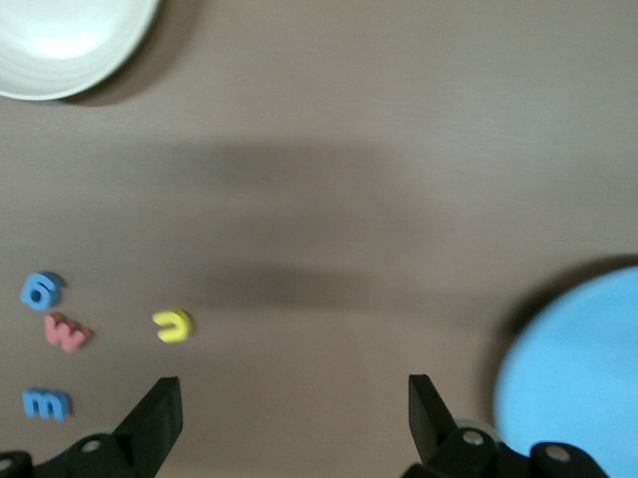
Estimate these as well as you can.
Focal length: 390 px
the blue plate @ (572, 367) from gripper fingertips: 216 mm
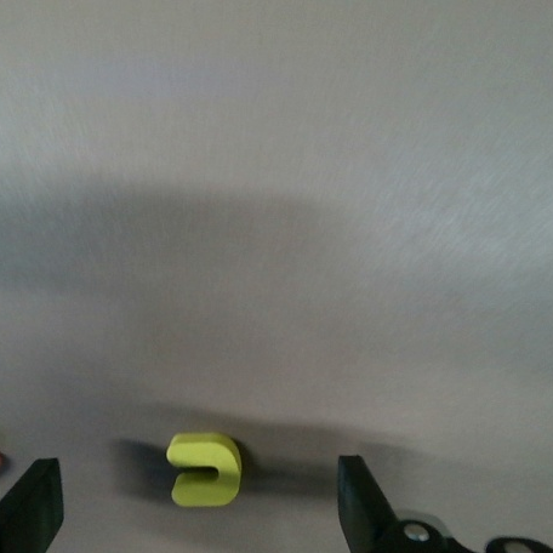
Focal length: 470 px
the small yellow letter @ (206, 468) from gripper fingertips: 3 mm
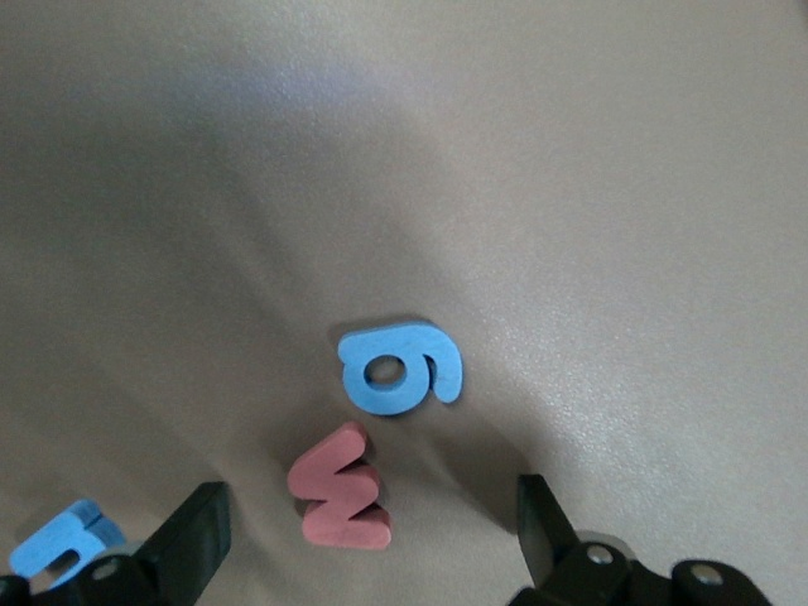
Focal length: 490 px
the red letter @ (341, 504) from gripper fingertips: 28 mm
